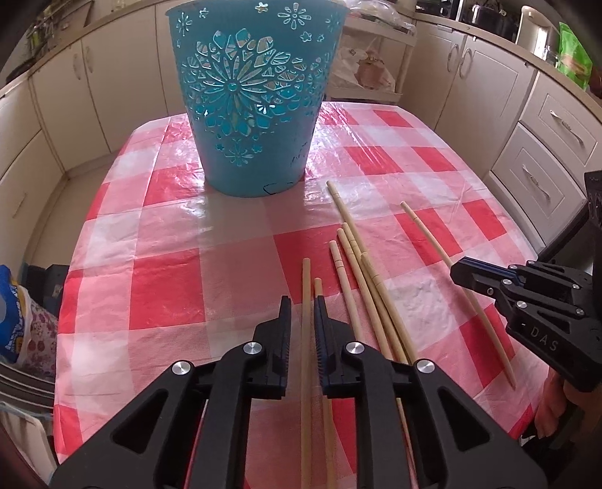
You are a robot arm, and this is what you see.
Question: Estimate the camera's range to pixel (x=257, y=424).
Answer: 0.095 m

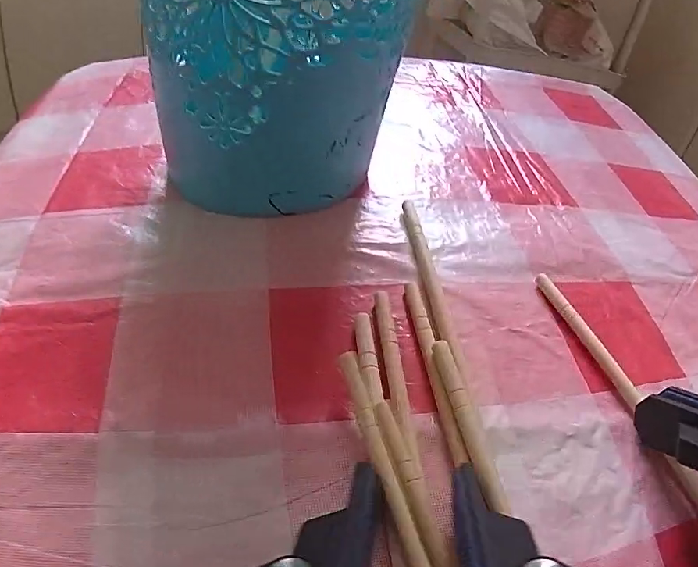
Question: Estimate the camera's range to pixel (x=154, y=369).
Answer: 0.146 m

